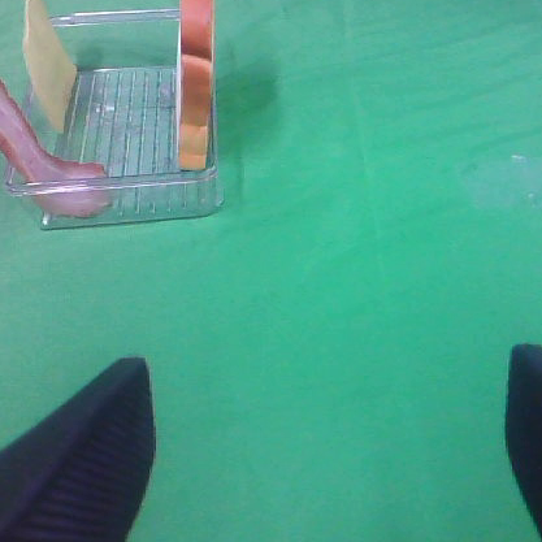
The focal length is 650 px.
Does the ray from the fingers go within 0.05 m of the bread slice at (195, 56)? (Y/N) N
Is the bacon strip at (17, 139) leftwards compared to the claw? (Y/N) Y
What is the depth gap between the gripper fingertips and the bread slice at (195, 56), along the approach direction only? The bread slice at (195, 56) is 0.316 m ahead.
